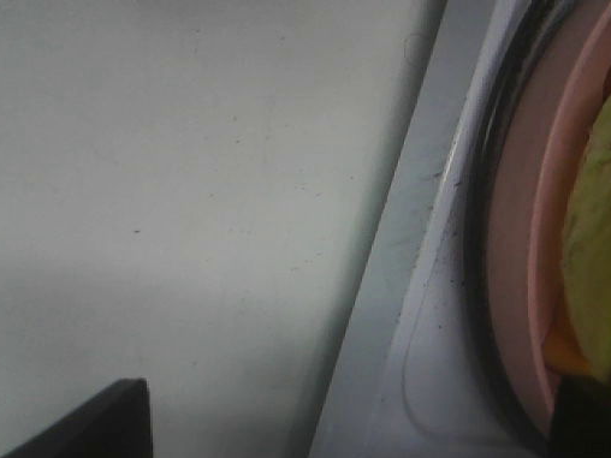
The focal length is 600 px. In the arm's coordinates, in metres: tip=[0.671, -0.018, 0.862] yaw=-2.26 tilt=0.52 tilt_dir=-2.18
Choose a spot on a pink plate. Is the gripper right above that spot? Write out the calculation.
Pink plate: pixel (559, 105)
Going straight down, the gripper lands at: (183, 261)
Gap right in the image ~ 0.091 m
Gap up in the image ~ 0.057 m
Image right, in the arm's axes = (cos(yaw), sin(yaw)) = (cos(-2.26), sin(-2.26)) = (-0.636, -0.772)
Image up, in the arm's axes = (-sin(yaw), cos(yaw)) = (0.772, -0.636)
Move = gap right * image right + gap up * image up = 0.091 * (-0.636, -0.772) + 0.057 * (0.772, -0.636) = (-0.014, -0.107) m
Goal = tip + move = (0.671, -0.018) + (-0.014, -0.107) = (0.657, -0.125) m
Length of the move = sqrt((-0.014)**2 + (-0.107)**2) = 0.108 m
Lined up (within 0.02 m)? 0.108 >= 0.02, so no
